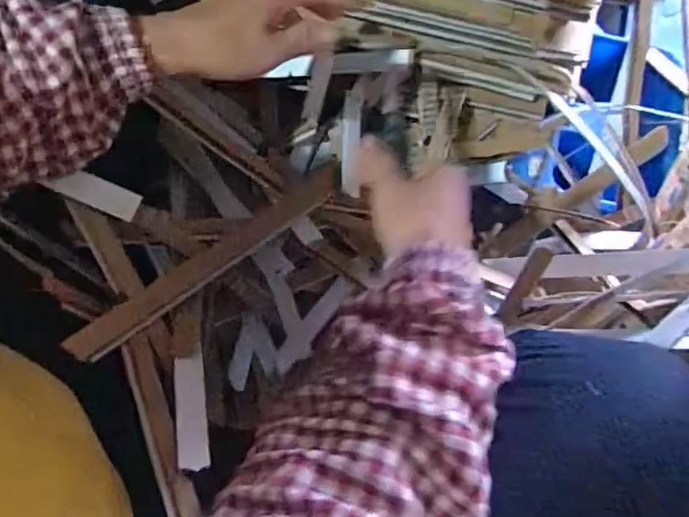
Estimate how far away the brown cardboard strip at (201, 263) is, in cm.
44.4
